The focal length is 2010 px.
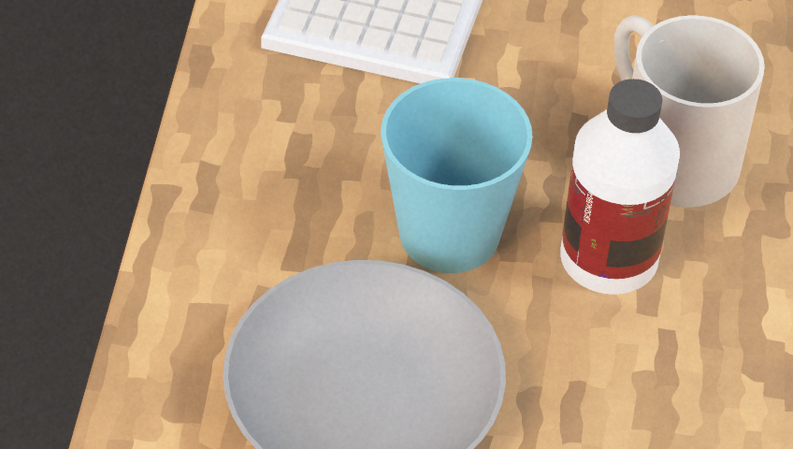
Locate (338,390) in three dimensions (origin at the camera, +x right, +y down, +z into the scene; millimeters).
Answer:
(-34, 96, 1163)

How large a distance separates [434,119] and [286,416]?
20.5 centimetres

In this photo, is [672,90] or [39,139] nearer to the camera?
[672,90]

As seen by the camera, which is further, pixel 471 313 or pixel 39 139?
pixel 39 139

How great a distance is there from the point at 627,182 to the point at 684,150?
9.5 cm

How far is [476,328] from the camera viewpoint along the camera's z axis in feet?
3.833

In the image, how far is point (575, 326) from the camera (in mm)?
1202

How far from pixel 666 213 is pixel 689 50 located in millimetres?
132

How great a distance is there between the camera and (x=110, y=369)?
1174 millimetres

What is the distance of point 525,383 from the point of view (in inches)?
46.22

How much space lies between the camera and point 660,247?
3.973ft

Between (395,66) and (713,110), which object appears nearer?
(713,110)

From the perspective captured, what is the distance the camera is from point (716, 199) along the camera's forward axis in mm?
1267

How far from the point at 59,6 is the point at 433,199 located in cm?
133.6

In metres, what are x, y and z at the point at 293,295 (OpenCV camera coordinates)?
(-0.061, 0.042, 1.183)

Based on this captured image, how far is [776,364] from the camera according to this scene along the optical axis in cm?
118.7

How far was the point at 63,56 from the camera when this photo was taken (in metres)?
2.348
